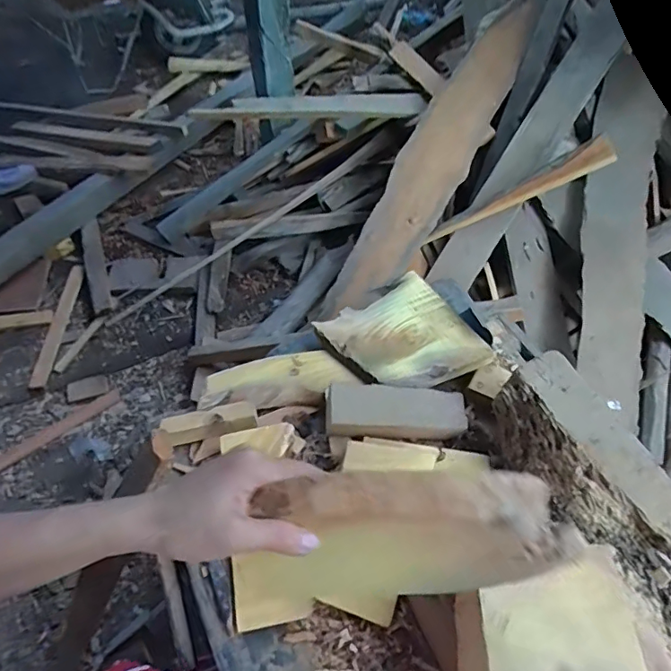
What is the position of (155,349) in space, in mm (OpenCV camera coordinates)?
(-564, 44, 1588)

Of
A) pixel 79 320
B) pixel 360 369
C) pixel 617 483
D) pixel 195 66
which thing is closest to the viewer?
pixel 617 483

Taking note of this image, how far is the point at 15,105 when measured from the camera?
211.1cm

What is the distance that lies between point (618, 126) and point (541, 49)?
30.8cm

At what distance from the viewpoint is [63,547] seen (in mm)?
310

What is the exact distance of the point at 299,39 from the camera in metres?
2.400

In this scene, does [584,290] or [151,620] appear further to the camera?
[584,290]

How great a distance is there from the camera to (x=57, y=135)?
6.864ft

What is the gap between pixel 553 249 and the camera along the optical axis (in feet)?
5.006

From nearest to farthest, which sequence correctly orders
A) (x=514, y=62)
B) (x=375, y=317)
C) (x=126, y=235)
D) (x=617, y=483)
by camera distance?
1. (x=617, y=483)
2. (x=375, y=317)
3. (x=514, y=62)
4. (x=126, y=235)

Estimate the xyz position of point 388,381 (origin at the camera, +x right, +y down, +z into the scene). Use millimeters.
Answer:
(82, 71, 778)

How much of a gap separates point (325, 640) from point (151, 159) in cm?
179.9

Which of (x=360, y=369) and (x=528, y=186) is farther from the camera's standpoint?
(x=528, y=186)

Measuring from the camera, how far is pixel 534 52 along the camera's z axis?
1.427 meters

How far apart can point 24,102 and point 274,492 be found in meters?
2.431

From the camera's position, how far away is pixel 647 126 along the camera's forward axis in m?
1.416

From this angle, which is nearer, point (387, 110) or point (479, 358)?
point (479, 358)

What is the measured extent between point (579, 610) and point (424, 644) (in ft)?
0.820

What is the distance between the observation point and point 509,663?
0.415 m

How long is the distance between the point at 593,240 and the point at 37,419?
1.622 metres

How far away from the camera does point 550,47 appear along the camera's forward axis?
1411 mm

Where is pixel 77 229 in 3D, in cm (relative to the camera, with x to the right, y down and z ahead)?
(-92.8, -38.3, 182.4)

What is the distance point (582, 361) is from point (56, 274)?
1645 mm
